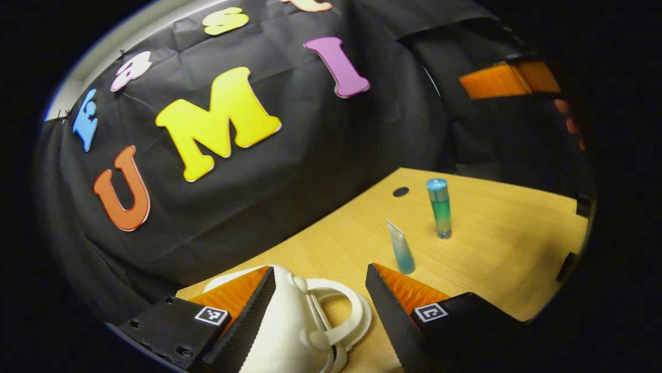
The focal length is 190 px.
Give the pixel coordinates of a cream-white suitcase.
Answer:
(288,334)

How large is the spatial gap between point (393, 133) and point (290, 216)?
533mm

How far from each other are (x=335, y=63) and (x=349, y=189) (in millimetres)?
557

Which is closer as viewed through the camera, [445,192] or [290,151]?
[445,192]

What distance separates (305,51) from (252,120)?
1.226 ft

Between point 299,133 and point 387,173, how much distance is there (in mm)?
378

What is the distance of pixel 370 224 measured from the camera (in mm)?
450

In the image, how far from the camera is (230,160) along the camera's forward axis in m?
0.517

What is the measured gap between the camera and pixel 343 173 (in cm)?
65.7

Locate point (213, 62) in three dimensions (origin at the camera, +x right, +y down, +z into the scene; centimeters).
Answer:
(-40.6, -50.0, 42.6)

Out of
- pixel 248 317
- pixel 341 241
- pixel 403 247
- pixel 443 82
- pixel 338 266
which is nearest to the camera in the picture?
pixel 248 317

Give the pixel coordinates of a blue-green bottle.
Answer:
[439,208]

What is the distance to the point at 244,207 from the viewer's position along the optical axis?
0.552 meters

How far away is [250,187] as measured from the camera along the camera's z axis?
0.550 meters

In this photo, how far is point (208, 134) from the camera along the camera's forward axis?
0.478 m

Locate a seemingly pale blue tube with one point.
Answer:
[400,247]

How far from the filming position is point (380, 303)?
100 mm

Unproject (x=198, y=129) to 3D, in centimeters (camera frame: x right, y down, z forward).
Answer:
(-41.1, -20.6, 46.2)

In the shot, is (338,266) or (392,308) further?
(338,266)

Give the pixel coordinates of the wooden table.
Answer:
(495, 251)

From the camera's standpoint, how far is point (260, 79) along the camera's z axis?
504 millimetres
